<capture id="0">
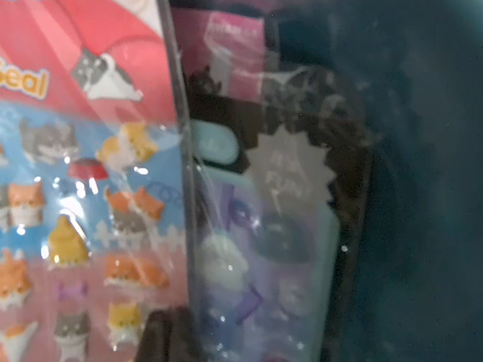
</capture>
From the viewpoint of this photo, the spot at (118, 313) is 3.9 inches away.
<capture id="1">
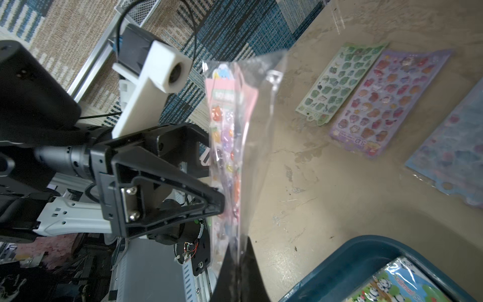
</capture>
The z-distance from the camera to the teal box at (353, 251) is 8.8 inches.
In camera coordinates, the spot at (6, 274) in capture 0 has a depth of 3.6 inches.
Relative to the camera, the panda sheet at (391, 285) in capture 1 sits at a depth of 8.0 inches.
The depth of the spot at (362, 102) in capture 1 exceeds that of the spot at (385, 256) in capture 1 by 4.3 inches.
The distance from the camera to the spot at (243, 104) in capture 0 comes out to 3.6 inches.
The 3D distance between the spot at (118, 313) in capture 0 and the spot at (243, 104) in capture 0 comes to 2.1 inches.
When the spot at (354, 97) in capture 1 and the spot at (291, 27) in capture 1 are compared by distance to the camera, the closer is the spot at (354, 97) in capture 1.
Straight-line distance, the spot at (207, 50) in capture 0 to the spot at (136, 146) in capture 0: 1.0 inches.
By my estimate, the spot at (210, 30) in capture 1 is 20.3 inches from the camera.
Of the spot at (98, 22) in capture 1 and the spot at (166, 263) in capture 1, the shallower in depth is the spot at (98, 22) in capture 1.
